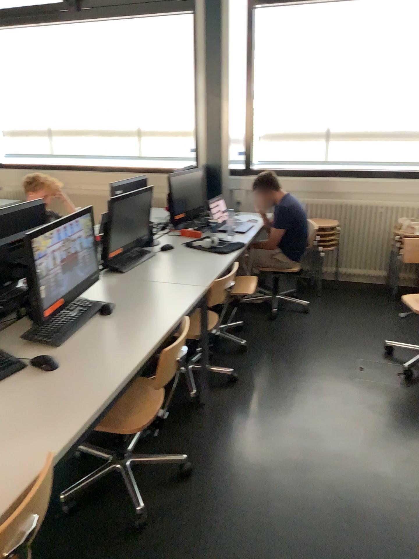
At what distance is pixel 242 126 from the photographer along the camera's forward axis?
15.2 feet

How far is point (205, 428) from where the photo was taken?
2.52 meters

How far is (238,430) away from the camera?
2502 millimetres

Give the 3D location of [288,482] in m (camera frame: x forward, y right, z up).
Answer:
(2.13, 0.36, -0.96)

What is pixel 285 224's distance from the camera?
375cm

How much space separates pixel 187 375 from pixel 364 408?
3.47 ft

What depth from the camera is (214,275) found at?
271 centimetres

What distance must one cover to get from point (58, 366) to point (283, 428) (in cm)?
134

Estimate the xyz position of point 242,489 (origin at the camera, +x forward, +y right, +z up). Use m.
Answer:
(2.09, 0.15, -0.97)

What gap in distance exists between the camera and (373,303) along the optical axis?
4246 millimetres

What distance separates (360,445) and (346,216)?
8.85 ft

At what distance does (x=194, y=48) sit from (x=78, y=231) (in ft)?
9.18

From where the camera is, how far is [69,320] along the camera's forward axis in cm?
207

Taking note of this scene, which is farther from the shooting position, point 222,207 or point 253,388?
point 222,207

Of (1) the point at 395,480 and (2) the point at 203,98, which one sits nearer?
(1) the point at 395,480

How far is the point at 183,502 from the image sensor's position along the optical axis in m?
2.02

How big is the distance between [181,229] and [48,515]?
2.25 metres

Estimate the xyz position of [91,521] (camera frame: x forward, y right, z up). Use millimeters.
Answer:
(1925, -484, -1028)

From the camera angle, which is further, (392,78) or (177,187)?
(392,78)

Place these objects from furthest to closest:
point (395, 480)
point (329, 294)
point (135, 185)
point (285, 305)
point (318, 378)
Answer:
point (329, 294), point (285, 305), point (318, 378), point (135, 185), point (395, 480)

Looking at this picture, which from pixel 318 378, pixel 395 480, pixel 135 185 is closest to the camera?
pixel 395 480

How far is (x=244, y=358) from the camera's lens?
10.8 ft

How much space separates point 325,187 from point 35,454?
3.92 meters
